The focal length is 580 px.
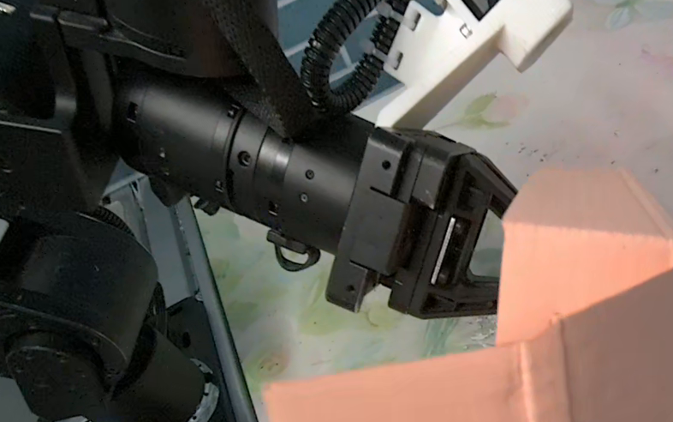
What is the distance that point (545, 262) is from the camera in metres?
0.11

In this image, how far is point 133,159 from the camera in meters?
0.29

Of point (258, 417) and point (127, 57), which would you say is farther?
point (258, 417)

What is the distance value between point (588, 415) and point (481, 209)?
0.17 metres

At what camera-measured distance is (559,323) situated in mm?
74

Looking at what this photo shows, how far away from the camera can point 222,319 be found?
511 millimetres

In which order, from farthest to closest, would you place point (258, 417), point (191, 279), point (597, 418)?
point (191, 279), point (258, 417), point (597, 418)

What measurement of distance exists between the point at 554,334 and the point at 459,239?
0.17m

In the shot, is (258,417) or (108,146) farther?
(258,417)

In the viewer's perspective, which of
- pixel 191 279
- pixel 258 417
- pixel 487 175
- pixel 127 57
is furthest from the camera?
pixel 191 279

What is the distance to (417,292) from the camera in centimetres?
24.5

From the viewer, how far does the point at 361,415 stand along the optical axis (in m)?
0.08

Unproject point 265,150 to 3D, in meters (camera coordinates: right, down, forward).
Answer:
(-0.024, -0.020, 0.258)

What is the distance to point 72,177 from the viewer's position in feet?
0.89

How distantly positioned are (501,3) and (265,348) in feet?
1.04

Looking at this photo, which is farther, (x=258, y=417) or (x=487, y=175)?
(x=258, y=417)

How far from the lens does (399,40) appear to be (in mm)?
244

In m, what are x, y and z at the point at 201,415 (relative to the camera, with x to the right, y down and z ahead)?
(-0.086, 0.130, 0.425)

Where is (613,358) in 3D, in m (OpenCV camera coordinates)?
(0.041, 0.020, 0.080)

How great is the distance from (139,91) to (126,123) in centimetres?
1.4

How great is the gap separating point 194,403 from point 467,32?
11.93 inches

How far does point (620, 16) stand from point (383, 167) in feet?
1.62

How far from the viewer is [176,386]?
417 mm
